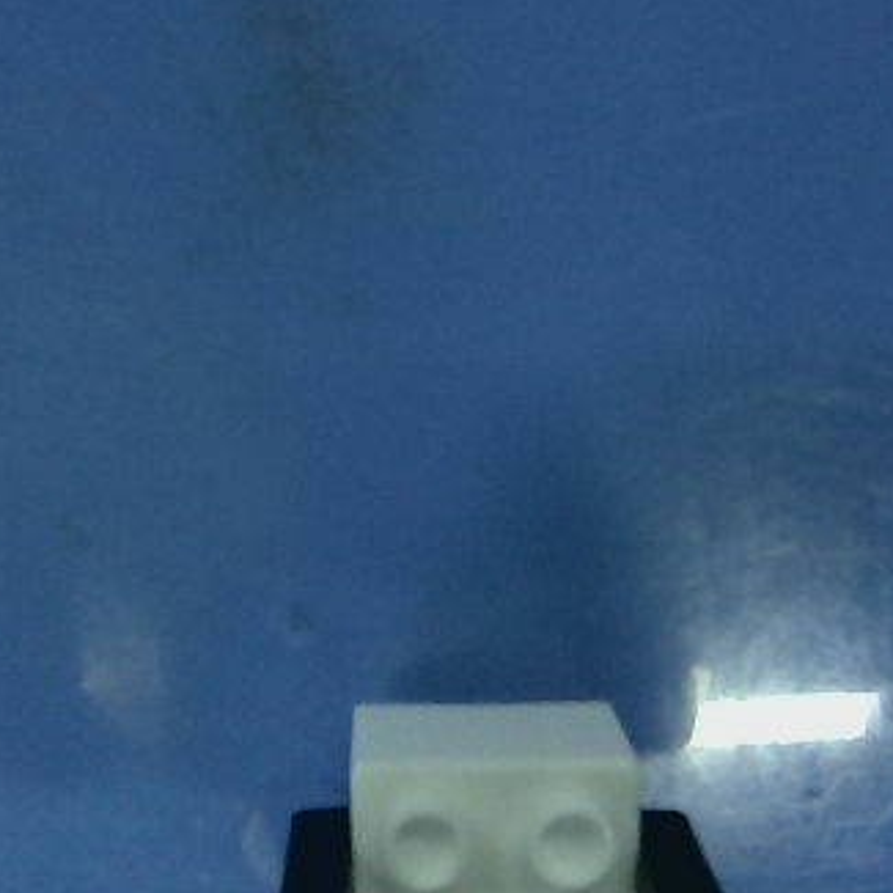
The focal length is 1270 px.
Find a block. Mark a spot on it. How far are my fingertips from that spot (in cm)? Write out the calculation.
Where the fingertips would meet: at (501, 877), depth ~ 16.0 cm
Block: at (495, 811), depth ~ 14.6 cm
Ahead = object depth - fingertip depth = 14.6 - 16.0 = -1.4 cm
Right of the fingertips ~ -0.2 cm
Down from the fingertips ~ -1.3 cm
Distance = sqrt(ahead**2 + right**2 + down**2) = sqrt((-1.4)**2 + (-0.2)**2 + (-1.3)**2) = 1.9 cm
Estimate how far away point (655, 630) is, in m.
0.165
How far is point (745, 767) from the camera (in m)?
0.169
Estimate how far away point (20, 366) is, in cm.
15.7
